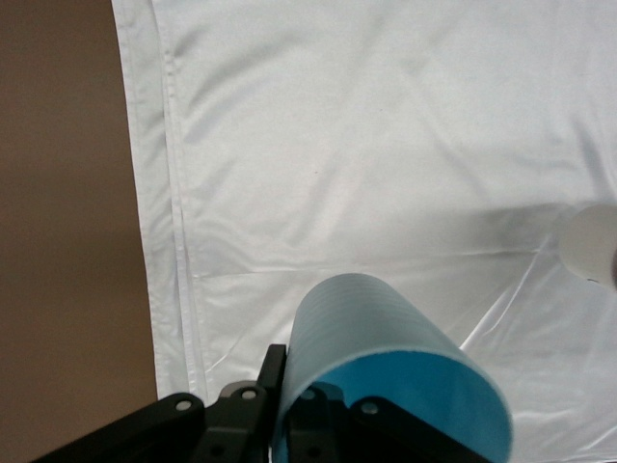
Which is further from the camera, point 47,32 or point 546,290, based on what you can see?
point 546,290

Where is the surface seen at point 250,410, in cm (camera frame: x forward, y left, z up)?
(10.9, 1.8, -5.1)

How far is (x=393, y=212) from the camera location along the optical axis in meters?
0.460

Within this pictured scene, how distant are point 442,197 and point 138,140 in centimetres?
36.6

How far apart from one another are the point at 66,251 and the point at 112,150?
14.0 cm

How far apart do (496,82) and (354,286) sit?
378 mm

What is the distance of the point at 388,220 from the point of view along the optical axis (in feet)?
1.518

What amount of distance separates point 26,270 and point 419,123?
50.9cm

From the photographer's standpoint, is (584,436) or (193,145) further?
(584,436)

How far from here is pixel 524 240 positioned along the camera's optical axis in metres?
0.479

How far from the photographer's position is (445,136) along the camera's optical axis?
0.439 metres

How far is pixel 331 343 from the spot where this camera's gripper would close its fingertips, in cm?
5.5

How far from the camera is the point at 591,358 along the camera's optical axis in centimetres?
53.2

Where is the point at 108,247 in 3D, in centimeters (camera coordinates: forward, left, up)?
(45.5, 24.8, -1.4)

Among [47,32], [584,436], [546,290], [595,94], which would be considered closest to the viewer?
[47,32]

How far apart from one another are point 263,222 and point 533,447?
53.9 cm

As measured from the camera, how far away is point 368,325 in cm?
12.4

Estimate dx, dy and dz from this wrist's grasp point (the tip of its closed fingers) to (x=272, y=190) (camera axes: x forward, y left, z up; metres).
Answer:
(0.281, 0.036, 0.116)

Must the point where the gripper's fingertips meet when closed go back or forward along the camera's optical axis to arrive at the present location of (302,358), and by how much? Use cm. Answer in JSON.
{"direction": "back", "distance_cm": 3.7}

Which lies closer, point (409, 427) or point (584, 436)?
point (409, 427)

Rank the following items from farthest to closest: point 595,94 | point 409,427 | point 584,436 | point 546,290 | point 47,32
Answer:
point 584,436 → point 546,290 → point 595,94 → point 47,32 → point 409,427

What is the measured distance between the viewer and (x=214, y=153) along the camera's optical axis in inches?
16.94

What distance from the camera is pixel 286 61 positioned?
1.339 feet

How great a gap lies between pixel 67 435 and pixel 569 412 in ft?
2.404

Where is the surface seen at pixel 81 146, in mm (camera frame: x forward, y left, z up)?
(422, 262, 102)

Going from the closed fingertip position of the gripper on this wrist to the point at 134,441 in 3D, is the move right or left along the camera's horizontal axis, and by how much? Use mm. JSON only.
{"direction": "left", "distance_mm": 35}

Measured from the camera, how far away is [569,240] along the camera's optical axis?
428 mm
